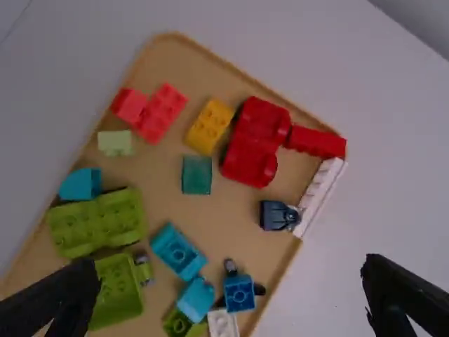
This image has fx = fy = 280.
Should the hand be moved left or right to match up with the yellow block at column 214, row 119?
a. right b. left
b
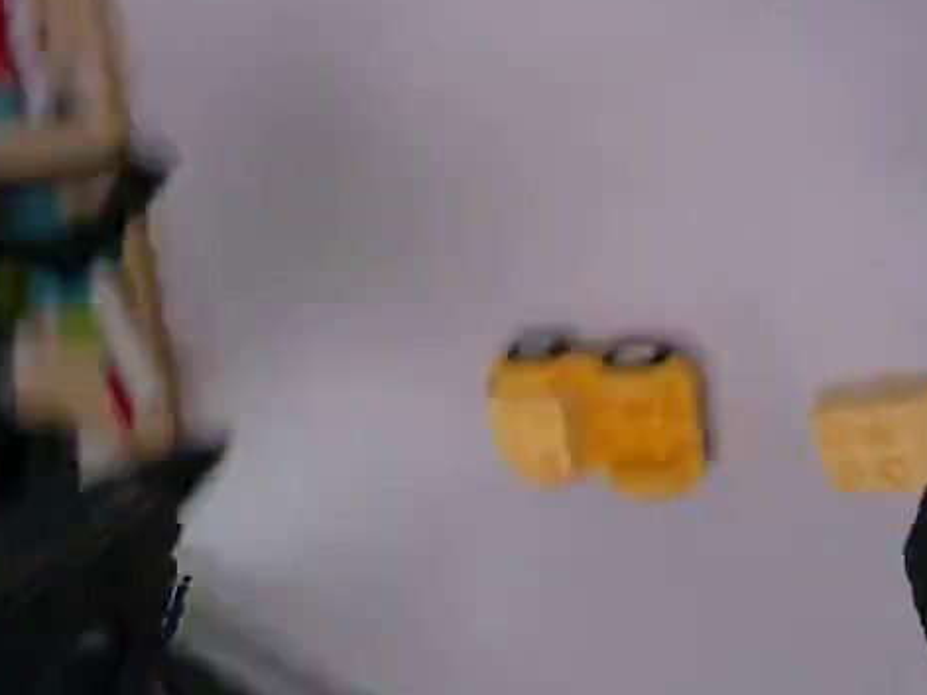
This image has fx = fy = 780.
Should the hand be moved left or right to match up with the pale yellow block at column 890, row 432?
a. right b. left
a
